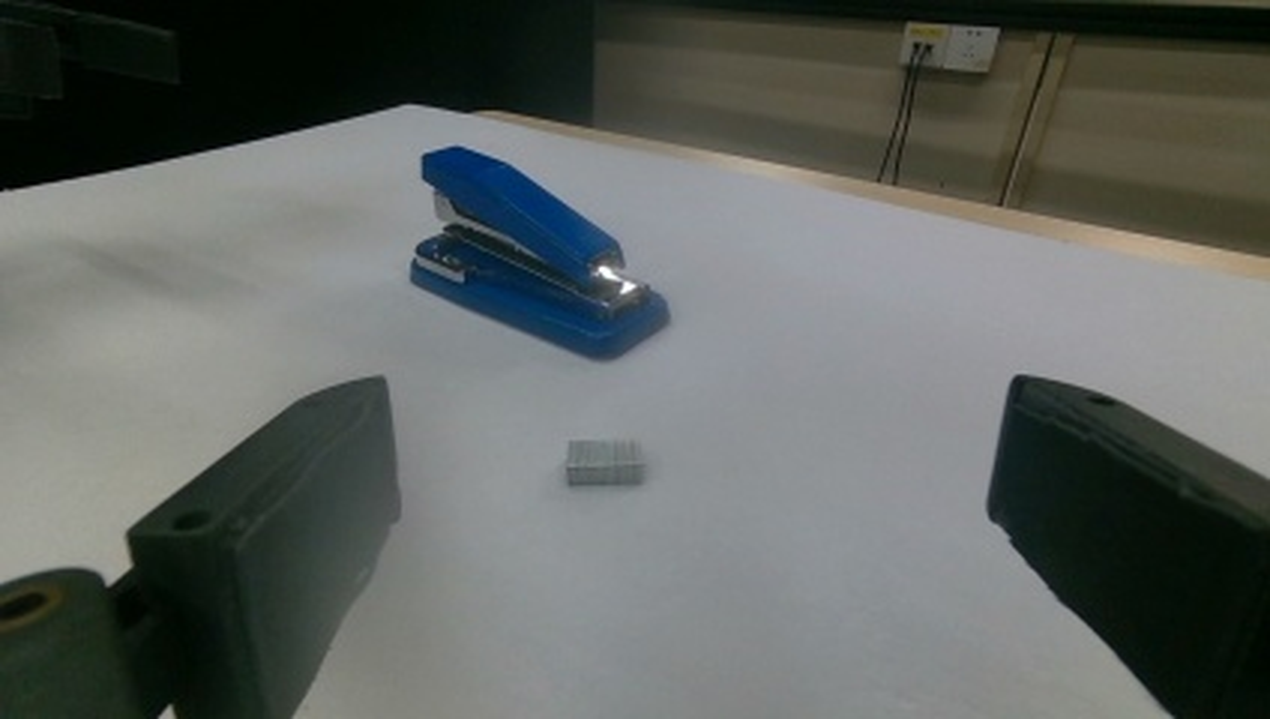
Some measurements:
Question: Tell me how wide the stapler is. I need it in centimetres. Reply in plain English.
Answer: The real-world width of the stapler is close to 5.8 cm.

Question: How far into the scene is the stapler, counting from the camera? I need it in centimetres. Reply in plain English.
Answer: The camera is separated from the stapler by 28.9 cm.

